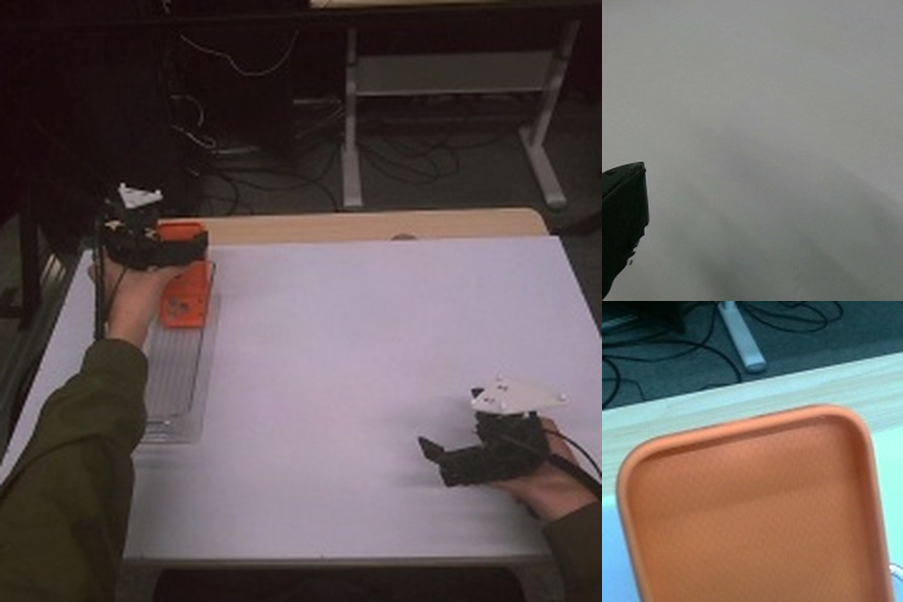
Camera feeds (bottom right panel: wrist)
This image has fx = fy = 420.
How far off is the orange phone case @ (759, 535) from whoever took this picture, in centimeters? About 13.8 centimeters.
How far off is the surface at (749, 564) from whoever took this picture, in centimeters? About 13.9 centimeters.
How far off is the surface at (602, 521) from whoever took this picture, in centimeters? About 25.1 centimeters.
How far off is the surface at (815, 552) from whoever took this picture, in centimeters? About 14.0 centimeters.
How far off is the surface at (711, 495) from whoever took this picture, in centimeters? About 13.3 centimeters.
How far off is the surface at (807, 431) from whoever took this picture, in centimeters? About 13.4 centimeters.
